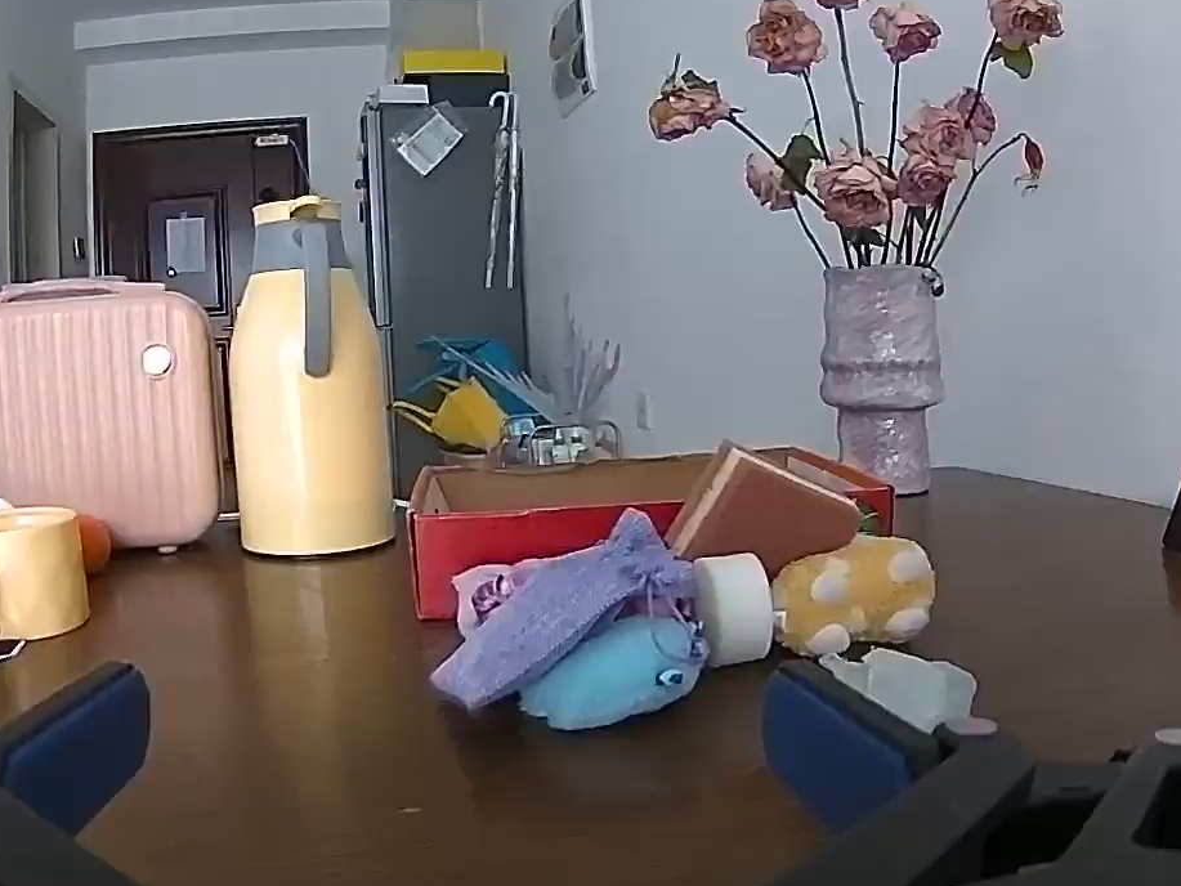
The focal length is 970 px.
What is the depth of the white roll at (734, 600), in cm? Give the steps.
Real size ~ 5.7 cm
Edge pixels: (729, 555), (741, 662)
Apparent size = sqrt((741 - 729)**2 + (662 - 555)**2) = 108 px
Depth = focal length * real size / apparent size = 970 * 5.7 / 108 = 51.2 cm
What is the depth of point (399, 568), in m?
0.764
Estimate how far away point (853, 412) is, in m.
0.963
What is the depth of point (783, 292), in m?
1.613
